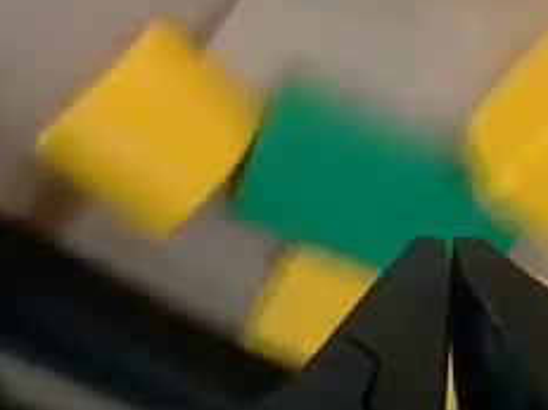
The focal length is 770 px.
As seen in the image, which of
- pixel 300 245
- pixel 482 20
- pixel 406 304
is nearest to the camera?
pixel 406 304

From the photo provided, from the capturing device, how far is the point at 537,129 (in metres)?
0.145

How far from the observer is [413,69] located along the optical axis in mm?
163

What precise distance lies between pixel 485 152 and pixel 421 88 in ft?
0.068

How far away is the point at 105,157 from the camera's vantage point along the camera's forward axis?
0.162 meters

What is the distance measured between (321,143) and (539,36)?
52 mm

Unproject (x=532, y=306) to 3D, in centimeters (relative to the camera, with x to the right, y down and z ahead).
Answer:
(2.8, 1.1, 8.0)

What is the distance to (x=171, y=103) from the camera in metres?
0.158

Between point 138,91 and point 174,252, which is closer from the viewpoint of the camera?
point 138,91

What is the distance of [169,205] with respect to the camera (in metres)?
0.167

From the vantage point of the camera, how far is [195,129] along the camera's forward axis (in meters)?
0.161

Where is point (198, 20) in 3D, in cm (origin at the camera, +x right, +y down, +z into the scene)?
(-1.5, -3.8, 16.0)

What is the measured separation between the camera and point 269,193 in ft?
0.555

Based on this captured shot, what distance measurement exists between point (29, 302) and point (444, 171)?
97 mm

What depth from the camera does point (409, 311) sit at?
0.260 feet

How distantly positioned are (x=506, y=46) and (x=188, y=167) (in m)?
0.072

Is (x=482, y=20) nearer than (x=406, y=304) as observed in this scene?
No

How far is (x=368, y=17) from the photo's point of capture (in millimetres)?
157

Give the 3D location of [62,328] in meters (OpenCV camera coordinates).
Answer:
(-0.047, 0.028, 0.187)

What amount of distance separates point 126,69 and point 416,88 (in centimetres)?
6.1

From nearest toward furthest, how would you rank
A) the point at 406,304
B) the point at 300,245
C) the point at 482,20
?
the point at 406,304
the point at 482,20
the point at 300,245
